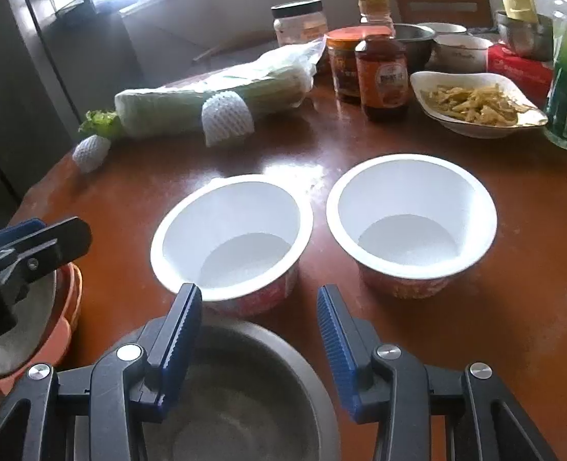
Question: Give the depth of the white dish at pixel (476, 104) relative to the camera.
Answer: 30.6 cm

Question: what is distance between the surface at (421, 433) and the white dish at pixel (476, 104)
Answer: 37.5 cm

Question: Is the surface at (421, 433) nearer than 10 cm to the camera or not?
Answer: yes

